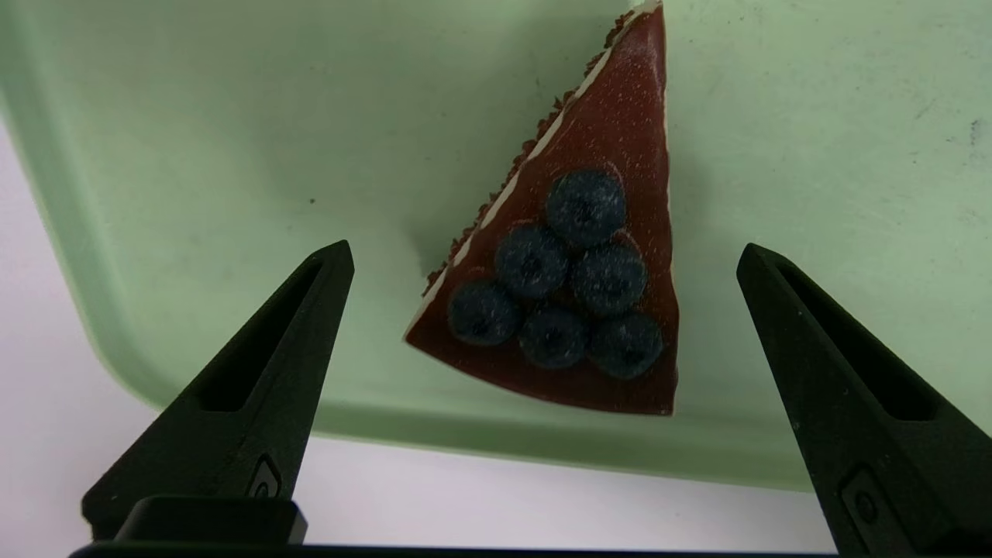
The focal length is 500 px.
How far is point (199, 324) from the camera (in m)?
0.19
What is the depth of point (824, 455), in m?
0.08
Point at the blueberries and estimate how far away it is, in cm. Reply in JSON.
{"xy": [552, 336], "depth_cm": 11.0}
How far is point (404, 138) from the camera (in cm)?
14.7
